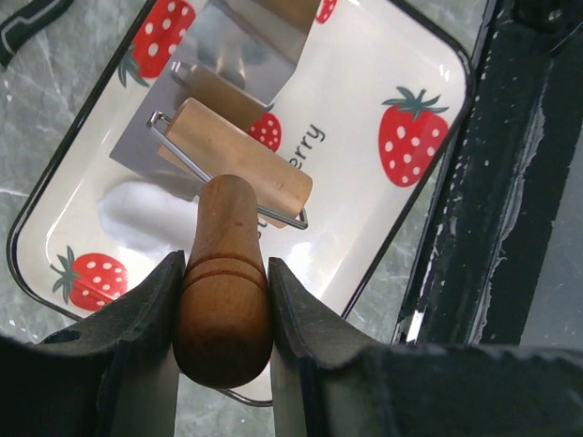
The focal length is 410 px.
Find the distance between the spot at pixel (343,66) and the camera. 347 mm
Is the spot at pixel (83,116) less than 600 mm from the camera? yes
From the camera's point of view, is the spot at pixel (325,157) more than 800 mm away? no
